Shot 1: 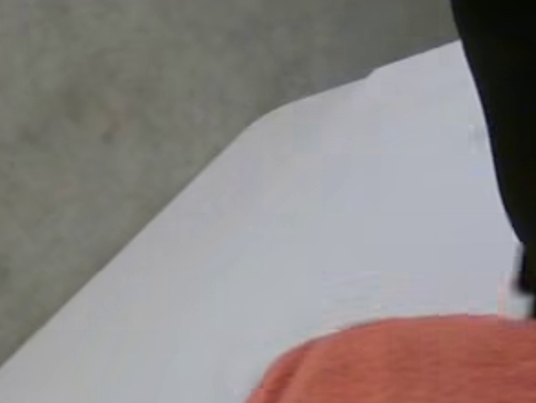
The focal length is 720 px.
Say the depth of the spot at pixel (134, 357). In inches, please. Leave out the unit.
20.6
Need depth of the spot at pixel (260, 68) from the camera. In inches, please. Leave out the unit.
39.3
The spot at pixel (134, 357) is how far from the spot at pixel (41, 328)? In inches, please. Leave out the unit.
8.4
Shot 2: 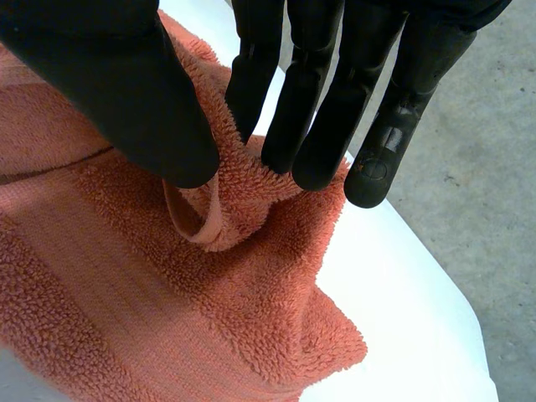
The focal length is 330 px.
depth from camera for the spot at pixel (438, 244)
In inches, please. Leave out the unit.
24.0
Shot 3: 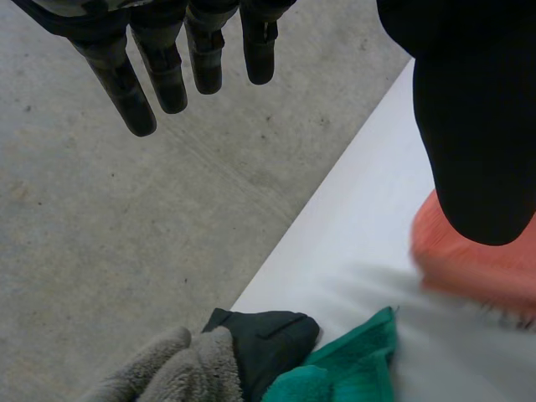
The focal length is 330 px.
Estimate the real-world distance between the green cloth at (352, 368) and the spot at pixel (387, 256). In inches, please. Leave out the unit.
4.8
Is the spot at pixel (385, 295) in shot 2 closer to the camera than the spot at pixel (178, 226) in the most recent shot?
Yes
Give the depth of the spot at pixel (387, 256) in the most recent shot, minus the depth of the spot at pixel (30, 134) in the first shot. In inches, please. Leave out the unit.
-15.9
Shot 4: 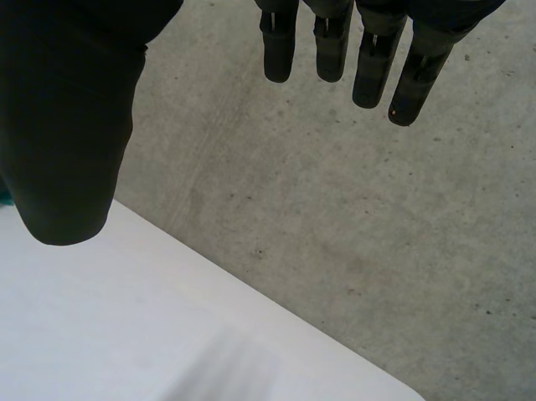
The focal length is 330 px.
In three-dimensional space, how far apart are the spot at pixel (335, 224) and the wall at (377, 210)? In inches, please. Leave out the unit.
3.4
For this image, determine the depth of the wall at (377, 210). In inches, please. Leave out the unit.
25.4
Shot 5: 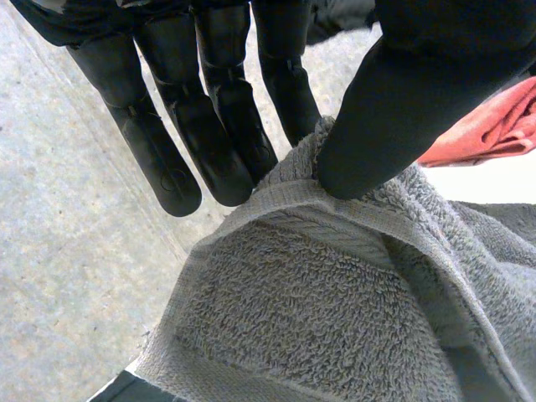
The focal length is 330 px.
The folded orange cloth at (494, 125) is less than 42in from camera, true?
Yes
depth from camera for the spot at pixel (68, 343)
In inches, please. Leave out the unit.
23.6
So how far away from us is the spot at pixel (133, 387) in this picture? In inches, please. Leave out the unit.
17.0
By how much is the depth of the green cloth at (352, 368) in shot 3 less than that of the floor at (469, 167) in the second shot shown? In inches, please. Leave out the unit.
12.8
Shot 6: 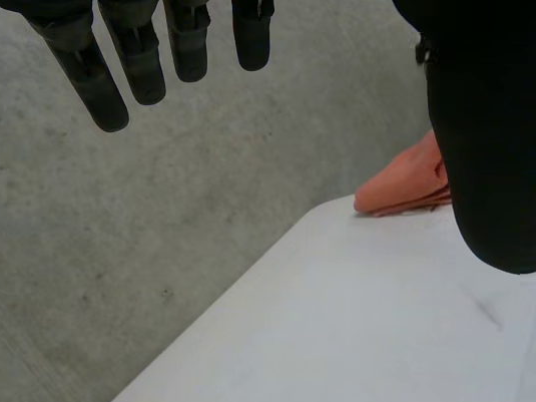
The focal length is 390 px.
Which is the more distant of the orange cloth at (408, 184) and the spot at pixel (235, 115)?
spot at pixel (235, 115)
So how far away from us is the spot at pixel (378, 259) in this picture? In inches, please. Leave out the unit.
21.2
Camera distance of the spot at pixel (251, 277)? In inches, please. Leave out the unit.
29.9
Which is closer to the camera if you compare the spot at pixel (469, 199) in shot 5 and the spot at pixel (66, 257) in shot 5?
spot at pixel (469, 199) in shot 5
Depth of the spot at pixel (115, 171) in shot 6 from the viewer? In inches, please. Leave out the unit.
26.8
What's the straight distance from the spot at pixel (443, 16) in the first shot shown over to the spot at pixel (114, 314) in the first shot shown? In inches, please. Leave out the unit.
39.8
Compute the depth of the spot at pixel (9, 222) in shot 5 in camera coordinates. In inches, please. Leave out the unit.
22.3
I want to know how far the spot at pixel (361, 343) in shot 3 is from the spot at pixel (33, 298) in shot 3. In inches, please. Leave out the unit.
21.3
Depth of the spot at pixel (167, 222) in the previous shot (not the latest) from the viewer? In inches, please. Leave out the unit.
27.5
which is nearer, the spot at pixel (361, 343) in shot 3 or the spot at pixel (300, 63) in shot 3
spot at pixel (361, 343) in shot 3
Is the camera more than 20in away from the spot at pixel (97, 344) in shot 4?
No
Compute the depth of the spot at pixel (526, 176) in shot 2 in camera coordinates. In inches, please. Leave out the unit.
20.4
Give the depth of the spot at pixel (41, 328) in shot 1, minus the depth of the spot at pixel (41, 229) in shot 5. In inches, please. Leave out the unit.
4.2
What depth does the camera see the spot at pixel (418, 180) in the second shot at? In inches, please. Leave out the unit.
23.3
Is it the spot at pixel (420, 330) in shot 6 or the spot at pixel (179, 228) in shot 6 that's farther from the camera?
spot at pixel (179, 228) in shot 6
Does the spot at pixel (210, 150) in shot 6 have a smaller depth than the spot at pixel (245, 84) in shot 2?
No
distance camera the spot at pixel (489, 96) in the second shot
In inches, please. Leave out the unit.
20.1
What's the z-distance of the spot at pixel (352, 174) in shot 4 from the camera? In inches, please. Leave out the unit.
25.7
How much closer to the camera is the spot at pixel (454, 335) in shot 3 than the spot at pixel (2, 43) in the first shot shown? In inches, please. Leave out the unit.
19.8
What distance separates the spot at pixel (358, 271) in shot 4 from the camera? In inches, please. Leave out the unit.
26.1
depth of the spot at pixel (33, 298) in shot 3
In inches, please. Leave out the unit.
21.2
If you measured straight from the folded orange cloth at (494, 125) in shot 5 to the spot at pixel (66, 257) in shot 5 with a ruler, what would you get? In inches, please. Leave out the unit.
31.8
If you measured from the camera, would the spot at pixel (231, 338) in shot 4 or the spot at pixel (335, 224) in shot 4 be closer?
spot at pixel (231, 338) in shot 4
